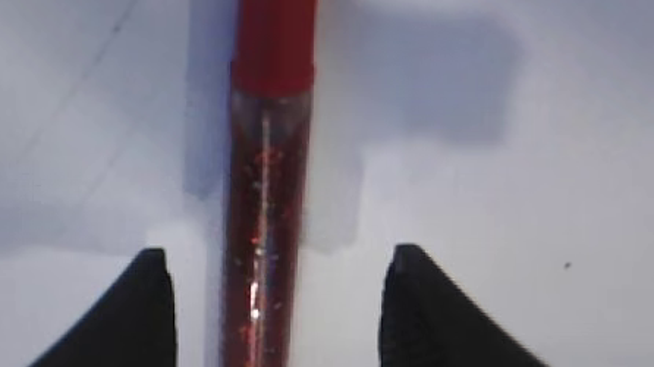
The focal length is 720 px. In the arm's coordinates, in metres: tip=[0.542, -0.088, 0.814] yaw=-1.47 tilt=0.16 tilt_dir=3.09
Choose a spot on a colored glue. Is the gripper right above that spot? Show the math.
Colored glue: at (269, 232)
Where the gripper would land: (275, 231)
Gap right in the image: about -0.001 m
Gap up in the image: about -0.001 m
Image right, in the arm's axes = (cos(yaw), sin(yaw)) = (cos(-1.47), sin(-1.47)) = (0.101, -0.995)
Image up, in the arm's axes = (-sin(yaw), cos(yaw)) = (0.995, 0.101)
Move = gap right * image right + gap up * image up = -0.001 * (0.101, -0.995) + (-0.001) * (0.995, 0.101) = (-0.001, 0.001) m
Target = tip + move = (0.542, -0.088) + (-0.001, 0.001) = (0.541, -0.087) m
Length of the move = sqrt((-0.001)^2 + 0.001^2) = 0.001 m
Lined up (within 0.02 m)? 0.001 < 0.02, so yes
